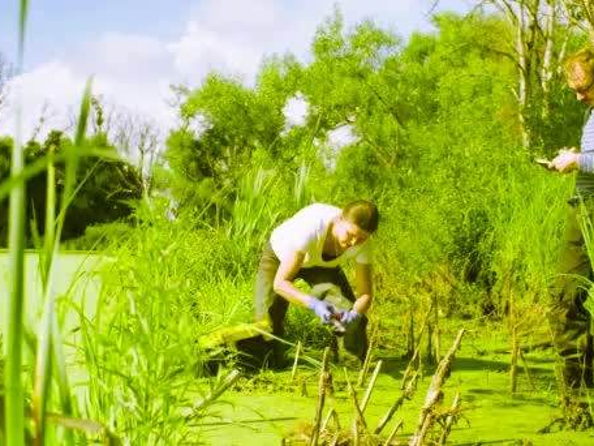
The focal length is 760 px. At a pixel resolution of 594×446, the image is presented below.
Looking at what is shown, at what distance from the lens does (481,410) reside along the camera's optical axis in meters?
3.16

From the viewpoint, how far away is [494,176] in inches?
276

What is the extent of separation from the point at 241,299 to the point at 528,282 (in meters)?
1.92

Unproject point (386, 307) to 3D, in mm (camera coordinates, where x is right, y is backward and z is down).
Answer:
(732, -6219, 689)

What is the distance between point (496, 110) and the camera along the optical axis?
812 inches

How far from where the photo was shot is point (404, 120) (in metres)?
28.7

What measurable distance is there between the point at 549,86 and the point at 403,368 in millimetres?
8885

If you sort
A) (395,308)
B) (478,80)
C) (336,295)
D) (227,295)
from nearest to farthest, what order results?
1. (336,295)
2. (227,295)
3. (395,308)
4. (478,80)

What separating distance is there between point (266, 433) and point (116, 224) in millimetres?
1197

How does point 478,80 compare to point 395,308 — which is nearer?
point 395,308

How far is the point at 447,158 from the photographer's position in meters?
7.96

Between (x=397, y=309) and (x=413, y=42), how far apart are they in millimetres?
32062

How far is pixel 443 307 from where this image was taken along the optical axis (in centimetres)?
567

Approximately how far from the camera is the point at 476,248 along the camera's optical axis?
254 inches

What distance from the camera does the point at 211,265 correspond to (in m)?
5.95

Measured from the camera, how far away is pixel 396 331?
5.25 metres

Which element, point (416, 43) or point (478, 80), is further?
point (416, 43)

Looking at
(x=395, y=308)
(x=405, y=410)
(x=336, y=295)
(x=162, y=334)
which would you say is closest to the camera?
(x=162, y=334)

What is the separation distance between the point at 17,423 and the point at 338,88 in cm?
2863

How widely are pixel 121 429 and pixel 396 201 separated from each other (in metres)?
6.60

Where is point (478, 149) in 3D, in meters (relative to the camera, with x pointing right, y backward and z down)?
(1.94, -8.07, -0.79)

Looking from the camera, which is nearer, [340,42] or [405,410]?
[405,410]

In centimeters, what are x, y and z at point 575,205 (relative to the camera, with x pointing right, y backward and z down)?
(128, -347, -8)
